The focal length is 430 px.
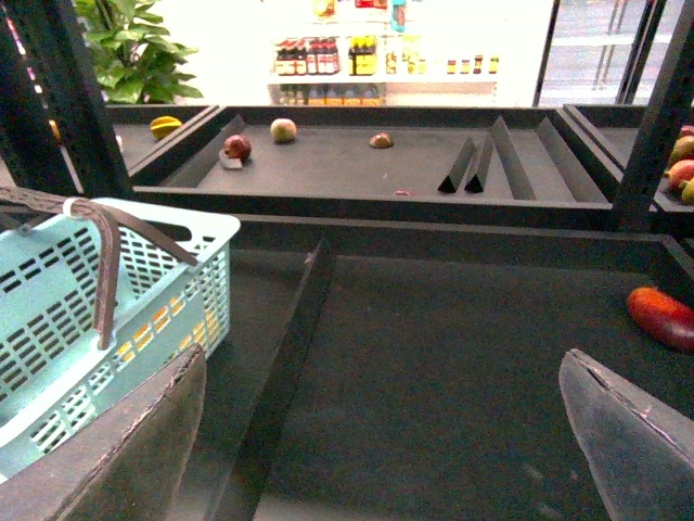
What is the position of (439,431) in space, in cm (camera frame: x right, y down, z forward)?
(11.6, 20.8, 54.0)

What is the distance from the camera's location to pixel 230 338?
0.675 metres

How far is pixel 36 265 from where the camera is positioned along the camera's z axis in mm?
572

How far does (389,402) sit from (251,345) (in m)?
0.229

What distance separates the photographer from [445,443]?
1.724 feet

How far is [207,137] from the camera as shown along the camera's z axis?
4.791 ft

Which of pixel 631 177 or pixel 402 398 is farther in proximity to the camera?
pixel 631 177

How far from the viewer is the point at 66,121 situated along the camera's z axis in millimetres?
855

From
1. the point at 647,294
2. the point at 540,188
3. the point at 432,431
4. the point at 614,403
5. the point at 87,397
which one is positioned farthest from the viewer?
the point at 540,188

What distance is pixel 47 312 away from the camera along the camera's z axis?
59.1cm

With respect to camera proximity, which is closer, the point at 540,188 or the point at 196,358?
the point at 196,358

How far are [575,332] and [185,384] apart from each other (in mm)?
704

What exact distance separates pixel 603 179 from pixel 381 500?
872mm

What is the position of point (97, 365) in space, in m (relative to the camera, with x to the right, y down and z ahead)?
(-0.222, 0.088, 0.381)

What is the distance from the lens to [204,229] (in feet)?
1.946

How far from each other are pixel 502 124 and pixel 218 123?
3.200ft

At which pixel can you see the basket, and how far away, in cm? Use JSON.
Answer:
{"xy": [65, 315], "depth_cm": 62.0}

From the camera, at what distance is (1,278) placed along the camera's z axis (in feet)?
1.784
